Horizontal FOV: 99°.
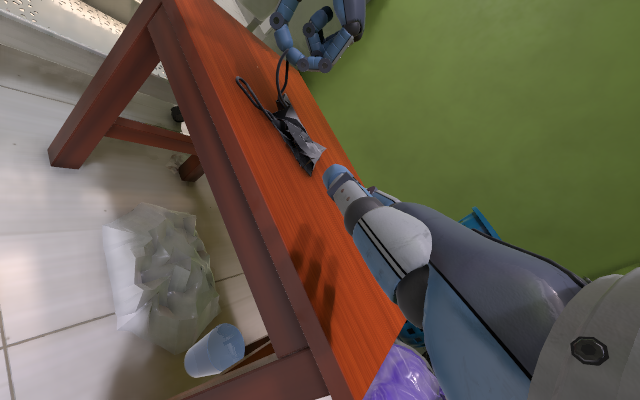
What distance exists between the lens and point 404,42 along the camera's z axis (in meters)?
1.725

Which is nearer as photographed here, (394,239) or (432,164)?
(394,239)

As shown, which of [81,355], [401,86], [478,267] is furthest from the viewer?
[401,86]

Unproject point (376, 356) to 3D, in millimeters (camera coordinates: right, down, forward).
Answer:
(44, 121, 211)

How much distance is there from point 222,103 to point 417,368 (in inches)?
27.38

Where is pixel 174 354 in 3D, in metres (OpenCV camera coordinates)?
(-0.226, 0.240, 0.424)

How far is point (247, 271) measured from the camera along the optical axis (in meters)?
0.230

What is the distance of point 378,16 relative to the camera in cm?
180.6

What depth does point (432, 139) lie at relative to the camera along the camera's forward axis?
1639 mm

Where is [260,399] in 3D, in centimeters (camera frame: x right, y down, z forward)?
(-4.7, 15.9, 21.7)

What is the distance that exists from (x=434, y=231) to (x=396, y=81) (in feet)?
6.175

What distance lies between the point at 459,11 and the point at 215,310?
196.2 cm

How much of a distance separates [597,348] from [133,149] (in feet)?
2.264

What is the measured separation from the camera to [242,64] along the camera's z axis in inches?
12.56

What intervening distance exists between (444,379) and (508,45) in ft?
6.330

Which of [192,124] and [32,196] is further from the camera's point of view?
[32,196]

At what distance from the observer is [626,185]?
1252mm

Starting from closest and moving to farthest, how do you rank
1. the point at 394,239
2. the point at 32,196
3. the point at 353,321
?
the point at 394,239
the point at 353,321
the point at 32,196

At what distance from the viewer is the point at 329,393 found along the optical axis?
0.189m

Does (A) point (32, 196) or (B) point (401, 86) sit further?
(B) point (401, 86)

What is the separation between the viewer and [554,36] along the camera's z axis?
138.2cm

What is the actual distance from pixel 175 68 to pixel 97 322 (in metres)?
0.350

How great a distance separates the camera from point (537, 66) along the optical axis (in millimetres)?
1411
